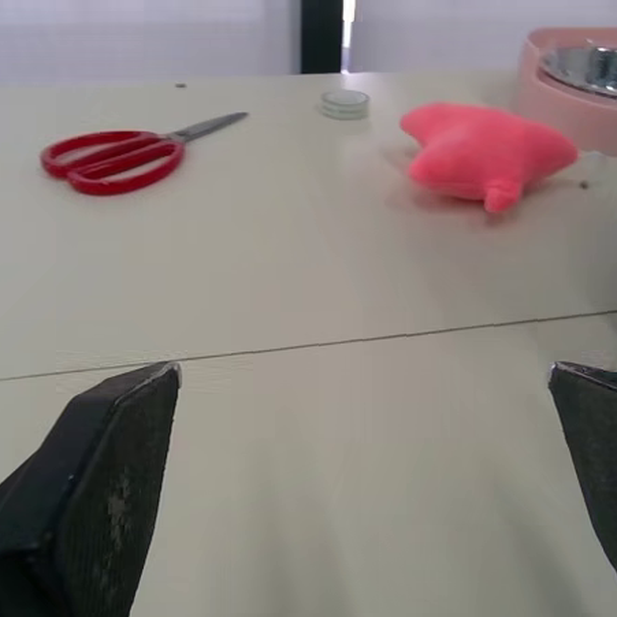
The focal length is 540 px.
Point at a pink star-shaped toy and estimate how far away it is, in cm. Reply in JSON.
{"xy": [479, 152], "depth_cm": 31.9}
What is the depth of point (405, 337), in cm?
24.7
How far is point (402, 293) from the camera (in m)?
0.272
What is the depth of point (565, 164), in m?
0.341
